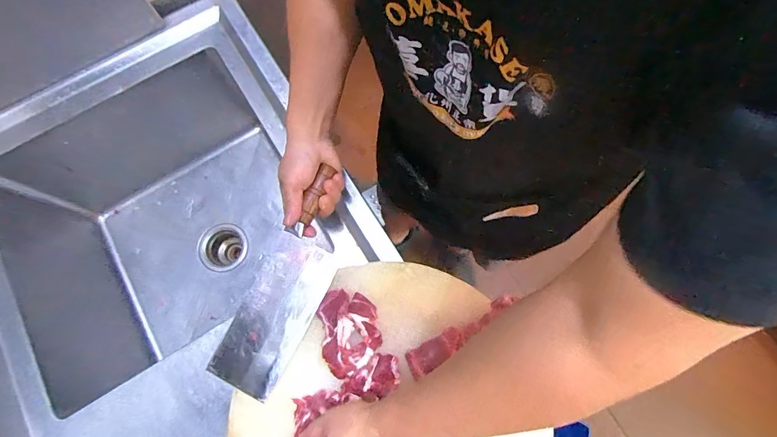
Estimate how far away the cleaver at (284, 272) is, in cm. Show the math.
Opposite edges: (333, 168), (221, 380)
Physical size ~ 31.7 cm
Size in pixels = sqrt((333 - 221)**2 + (380 - 168)**2) = 240 px
Focal length ~ 400 px
Depth = focal length * physical size / size in pixels = 400 * 31.7 / 240 = 52.8 cm
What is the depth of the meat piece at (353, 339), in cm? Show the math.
Opposite edges: (341, 288), (341, 379)
Physical size ~ 11.5 cm
Size in pixels = 379 - 288 = 91 px
Depth = focal length * physical size / size in pixels = 400 * 11.5 / 91 = 50.5 cm
